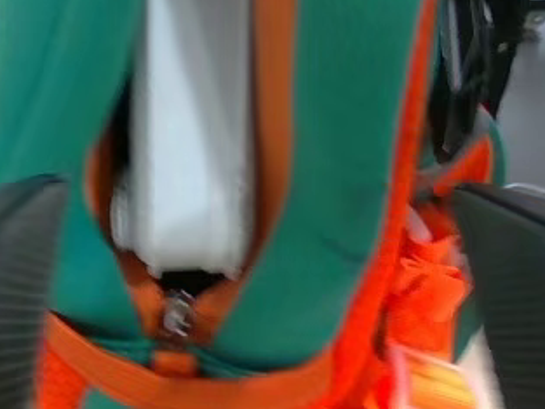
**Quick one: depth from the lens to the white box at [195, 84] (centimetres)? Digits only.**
11.9

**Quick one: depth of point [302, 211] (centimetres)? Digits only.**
12.1

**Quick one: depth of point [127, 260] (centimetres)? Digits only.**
13.4

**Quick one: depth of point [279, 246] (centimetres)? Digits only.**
12.4

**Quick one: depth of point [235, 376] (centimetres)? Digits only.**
13.7

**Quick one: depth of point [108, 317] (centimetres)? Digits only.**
13.5

